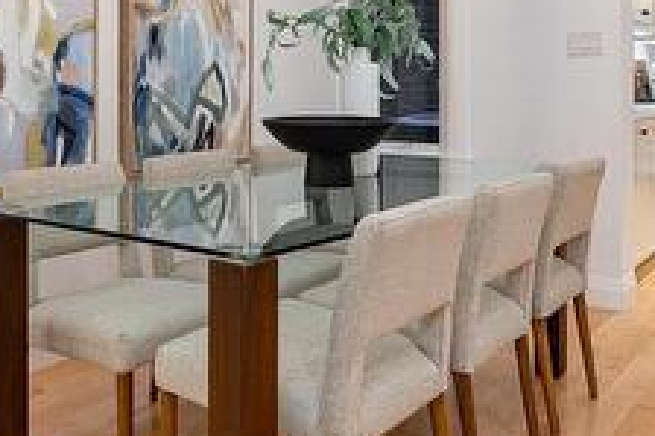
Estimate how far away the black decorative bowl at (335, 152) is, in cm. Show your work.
Edges: (262, 124), (391, 124)
True span ~ 39.1 cm
Apparent span = 391 - 262 = 129 px
Focal length ~ 800 px
Depth = focal length * true span / apparent span = 800 * 39.1 / 129 = 242.5 cm
